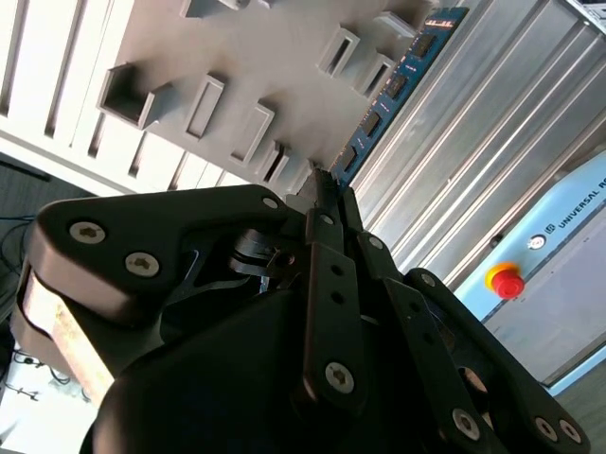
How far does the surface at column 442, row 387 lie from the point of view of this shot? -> 7.6 cm
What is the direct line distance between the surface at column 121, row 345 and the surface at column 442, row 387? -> 6.4 cm
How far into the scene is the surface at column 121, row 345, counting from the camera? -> 7.0 cm
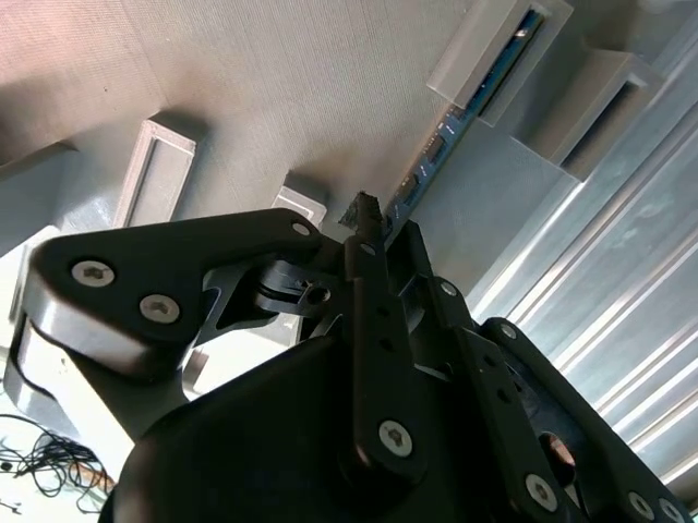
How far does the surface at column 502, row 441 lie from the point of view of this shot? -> 7.2 cm
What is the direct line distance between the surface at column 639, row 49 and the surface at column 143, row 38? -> 16.1 cm
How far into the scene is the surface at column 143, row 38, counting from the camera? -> 13.3 cm
